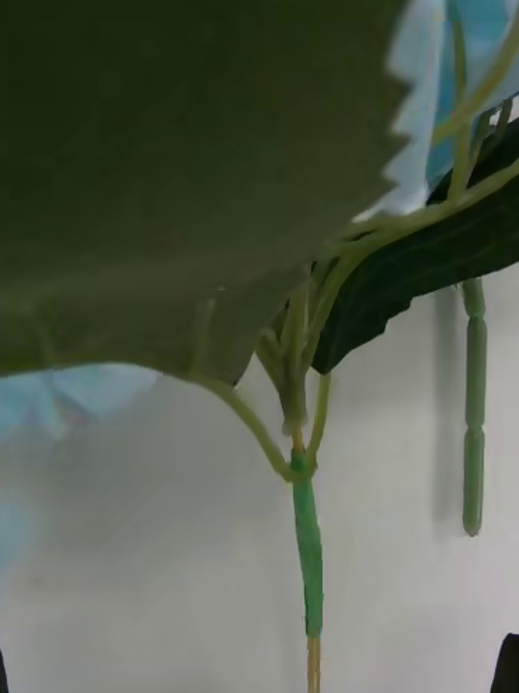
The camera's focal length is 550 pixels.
Seen from the camera, pixel 338,443 lies at a depth of 6.0 inches.
Measured point to point, the blue hydrangea @ 309,561 and pixel 68,660 are 2.7 inches apart.
Pixel 432,364 is at a depth of 6.3 inches.
Looking at pixel 425,612 and pixel 211,540, the one further back is pixel 425,612.
